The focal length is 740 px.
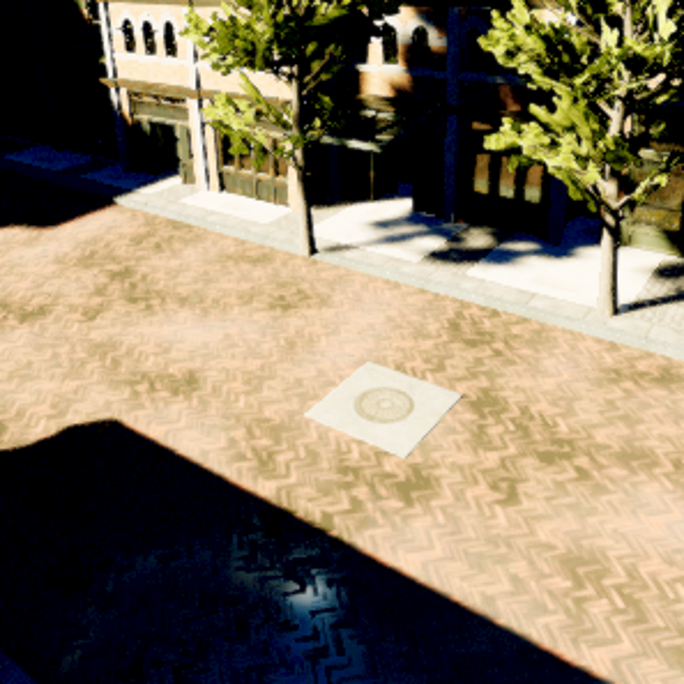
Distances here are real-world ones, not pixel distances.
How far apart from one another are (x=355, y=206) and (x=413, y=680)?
15.0 m

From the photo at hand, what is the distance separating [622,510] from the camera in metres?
11.4

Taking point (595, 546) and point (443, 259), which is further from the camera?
point (443, 259)

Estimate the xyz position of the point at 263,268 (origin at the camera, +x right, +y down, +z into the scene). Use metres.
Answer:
(-2.00, -2.01, 18.72)

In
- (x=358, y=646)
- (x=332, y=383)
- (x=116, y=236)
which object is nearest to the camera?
(x=358, y=646)

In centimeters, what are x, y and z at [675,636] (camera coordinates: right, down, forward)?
(395, 335, 965)

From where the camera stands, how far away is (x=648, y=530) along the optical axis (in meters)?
11.0

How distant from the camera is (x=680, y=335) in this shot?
15.2 meters

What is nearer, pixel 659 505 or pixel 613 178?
pixel 659 505

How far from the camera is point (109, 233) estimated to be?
21028 mm

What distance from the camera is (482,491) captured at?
11766 mm

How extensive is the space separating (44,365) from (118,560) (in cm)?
577

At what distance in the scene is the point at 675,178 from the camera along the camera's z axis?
56.8ft

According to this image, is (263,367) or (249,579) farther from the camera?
(263,367)

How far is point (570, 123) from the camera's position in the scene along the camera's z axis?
1384 cm

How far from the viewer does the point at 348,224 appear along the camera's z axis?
68.0ft

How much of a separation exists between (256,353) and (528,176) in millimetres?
8905

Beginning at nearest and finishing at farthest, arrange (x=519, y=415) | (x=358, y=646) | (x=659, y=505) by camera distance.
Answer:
(x=358, y=646), (x=659, y=505), (x=519, y=415)

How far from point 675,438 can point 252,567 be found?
23.4ft

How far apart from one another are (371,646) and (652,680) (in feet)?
10.4

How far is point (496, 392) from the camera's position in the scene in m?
13.9

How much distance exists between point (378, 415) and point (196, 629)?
4.83m

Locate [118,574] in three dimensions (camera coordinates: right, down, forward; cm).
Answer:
(-301, 298, 1062)
